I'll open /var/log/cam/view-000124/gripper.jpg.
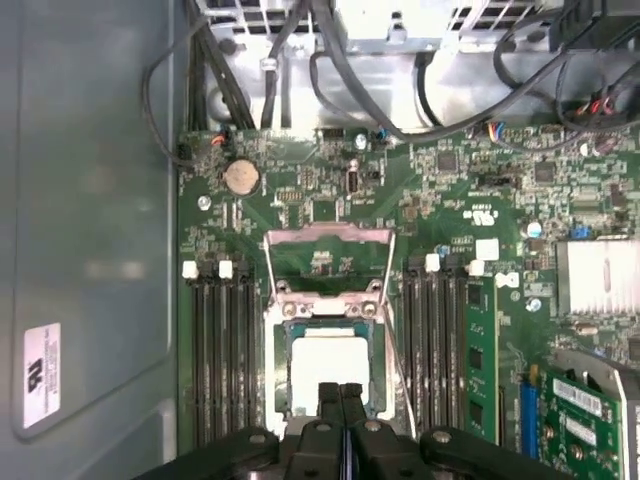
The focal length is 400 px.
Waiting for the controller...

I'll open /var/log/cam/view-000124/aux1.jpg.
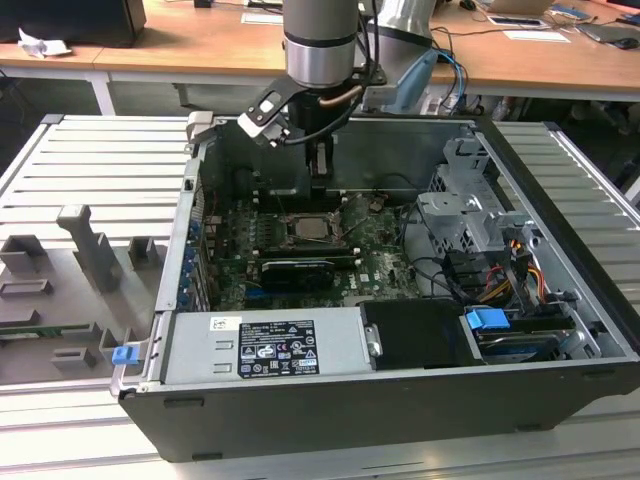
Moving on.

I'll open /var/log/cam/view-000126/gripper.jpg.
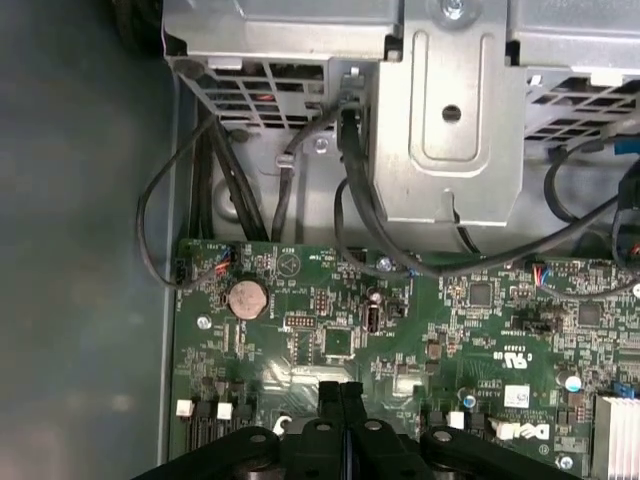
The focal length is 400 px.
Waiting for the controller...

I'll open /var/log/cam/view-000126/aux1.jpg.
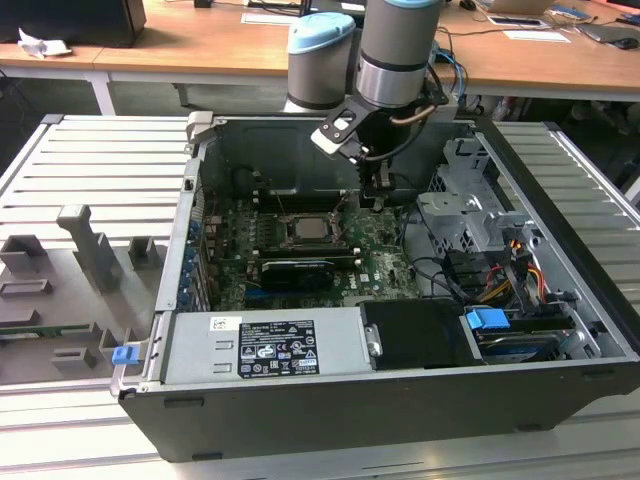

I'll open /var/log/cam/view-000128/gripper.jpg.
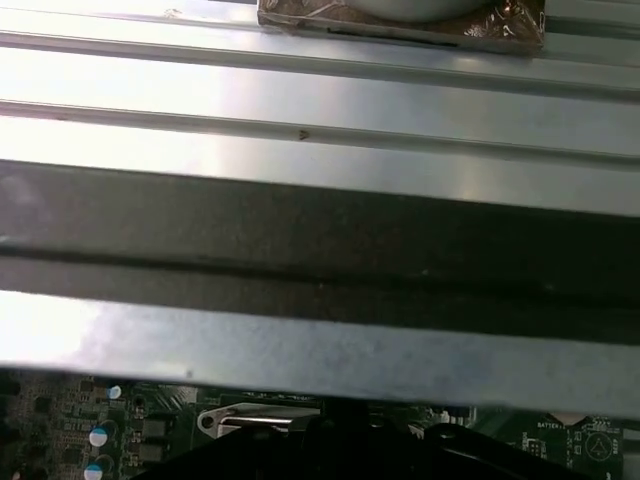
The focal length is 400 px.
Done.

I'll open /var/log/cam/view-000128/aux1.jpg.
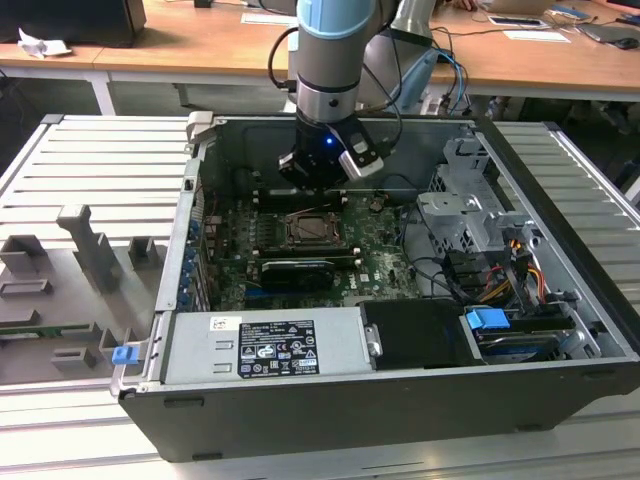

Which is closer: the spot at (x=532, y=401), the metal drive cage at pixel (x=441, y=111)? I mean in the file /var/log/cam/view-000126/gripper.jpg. metal drive cage at pixel (x=441, y=111)
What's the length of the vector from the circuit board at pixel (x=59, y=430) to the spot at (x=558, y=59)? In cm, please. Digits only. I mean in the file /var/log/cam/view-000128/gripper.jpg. 32.0
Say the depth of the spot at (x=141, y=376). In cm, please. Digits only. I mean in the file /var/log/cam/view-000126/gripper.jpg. 18.4
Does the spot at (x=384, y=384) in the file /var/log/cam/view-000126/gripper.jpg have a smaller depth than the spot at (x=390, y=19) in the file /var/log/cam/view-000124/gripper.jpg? No.
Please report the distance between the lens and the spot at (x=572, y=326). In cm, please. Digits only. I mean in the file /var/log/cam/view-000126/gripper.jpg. 20.8
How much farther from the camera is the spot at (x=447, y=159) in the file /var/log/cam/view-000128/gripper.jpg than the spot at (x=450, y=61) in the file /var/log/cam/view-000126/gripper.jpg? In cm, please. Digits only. 8.9
